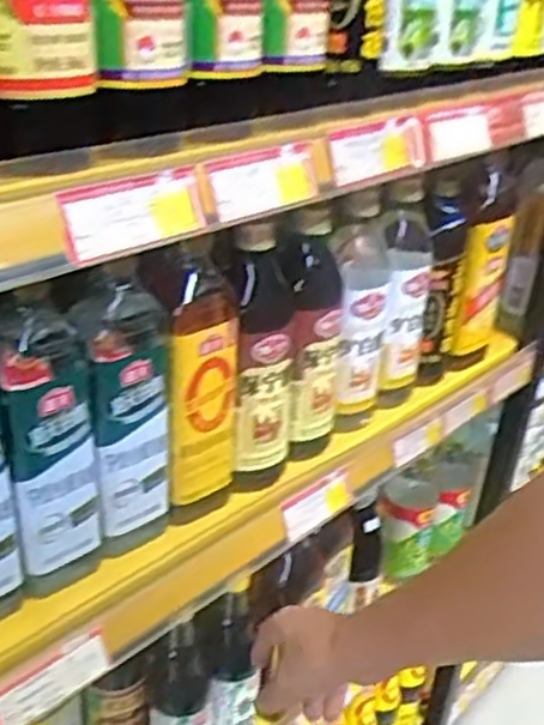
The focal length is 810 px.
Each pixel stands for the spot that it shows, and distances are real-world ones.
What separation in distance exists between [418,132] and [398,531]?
0.561 m

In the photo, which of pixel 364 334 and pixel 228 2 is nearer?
pixel 228 2

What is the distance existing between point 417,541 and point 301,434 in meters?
0.388

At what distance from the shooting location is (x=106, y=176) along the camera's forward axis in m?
0.442

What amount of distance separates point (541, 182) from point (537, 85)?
0.787ft

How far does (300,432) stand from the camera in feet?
2.377

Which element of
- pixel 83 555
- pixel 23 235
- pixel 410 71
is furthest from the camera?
pixel 410 71

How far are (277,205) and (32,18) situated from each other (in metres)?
0.191

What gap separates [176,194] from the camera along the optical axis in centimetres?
45.6

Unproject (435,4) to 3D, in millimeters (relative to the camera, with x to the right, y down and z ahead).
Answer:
(121, -267, 636)

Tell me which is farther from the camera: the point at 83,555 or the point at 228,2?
the point at 83,555

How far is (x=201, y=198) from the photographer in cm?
47.2

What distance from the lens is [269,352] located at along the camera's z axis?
0.636 m

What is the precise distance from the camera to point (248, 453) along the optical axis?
67.0 cm

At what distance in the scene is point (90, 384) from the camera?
525mm

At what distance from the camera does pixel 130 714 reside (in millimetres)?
738

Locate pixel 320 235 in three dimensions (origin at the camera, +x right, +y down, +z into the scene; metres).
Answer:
(0.039, -0.103, 0.674)

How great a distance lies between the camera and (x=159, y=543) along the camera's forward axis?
2.034 feet

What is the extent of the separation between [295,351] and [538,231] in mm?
462

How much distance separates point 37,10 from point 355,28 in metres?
0.261

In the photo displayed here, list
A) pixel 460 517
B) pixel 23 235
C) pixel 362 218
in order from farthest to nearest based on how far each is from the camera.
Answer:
pixel 460 517
pixel 362 218
pixel 23 235

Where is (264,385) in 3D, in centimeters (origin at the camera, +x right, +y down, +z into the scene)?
(-0.7, 1.9, 64.7)

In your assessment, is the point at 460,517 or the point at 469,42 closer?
the point at 469,42
